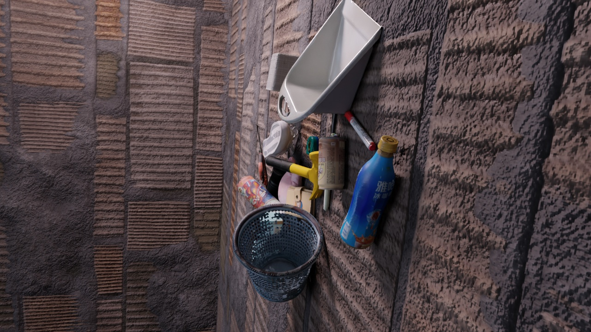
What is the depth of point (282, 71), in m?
1.260
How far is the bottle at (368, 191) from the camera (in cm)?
74.4
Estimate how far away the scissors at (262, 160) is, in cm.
140.2
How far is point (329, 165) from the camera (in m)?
0.910
